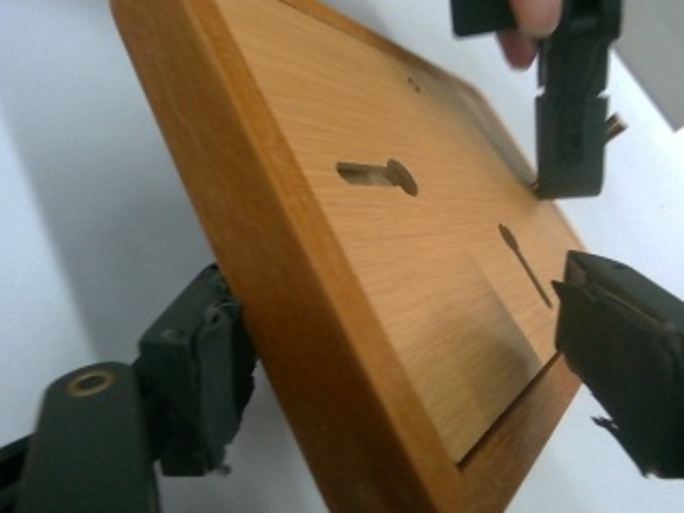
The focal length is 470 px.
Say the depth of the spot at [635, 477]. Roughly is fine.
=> approx. 0.18 m
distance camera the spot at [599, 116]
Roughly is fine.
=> approx. 0.16 m
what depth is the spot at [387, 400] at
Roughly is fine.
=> approx. 0.06 m
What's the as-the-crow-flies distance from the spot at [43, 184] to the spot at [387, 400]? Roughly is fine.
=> approx. 0.11 m
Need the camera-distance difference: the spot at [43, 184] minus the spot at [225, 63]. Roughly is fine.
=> approx. 0.05 m
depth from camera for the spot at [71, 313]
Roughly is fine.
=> approx. 0.12 m
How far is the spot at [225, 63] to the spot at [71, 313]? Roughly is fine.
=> approx. 0.08 m
